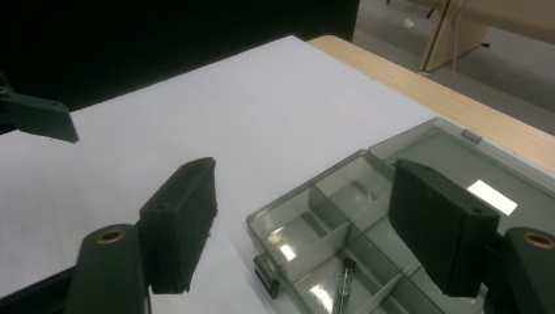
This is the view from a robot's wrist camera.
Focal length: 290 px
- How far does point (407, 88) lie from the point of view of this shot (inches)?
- 17.1 inches
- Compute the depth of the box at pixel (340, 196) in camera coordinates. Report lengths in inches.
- 10.8 inches
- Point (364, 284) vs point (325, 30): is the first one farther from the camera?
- Nope
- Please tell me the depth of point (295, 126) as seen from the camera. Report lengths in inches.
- 13.8 inches
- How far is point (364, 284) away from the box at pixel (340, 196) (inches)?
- 3.2 inches
